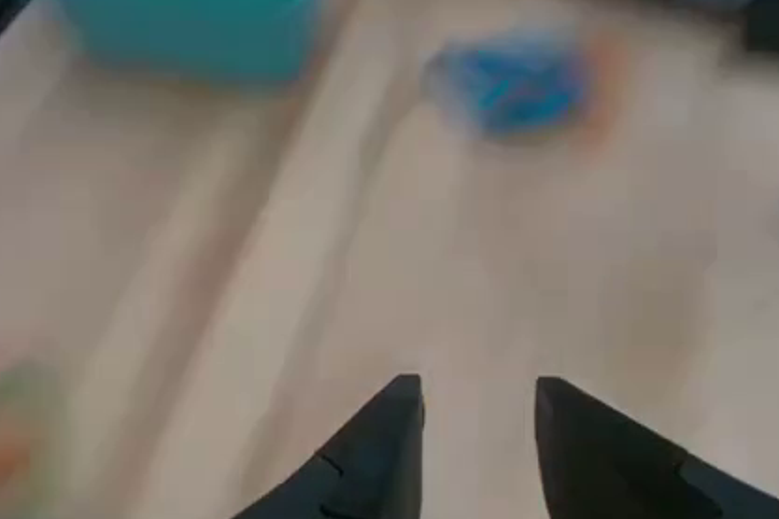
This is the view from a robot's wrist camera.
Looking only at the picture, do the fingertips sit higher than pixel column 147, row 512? Yes.
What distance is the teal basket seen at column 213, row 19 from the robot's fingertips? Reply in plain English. 275mm, roughly.
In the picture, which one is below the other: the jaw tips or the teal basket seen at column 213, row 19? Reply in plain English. In the picture, the jaw tips are below the teal basket seen at column 213, row 19.
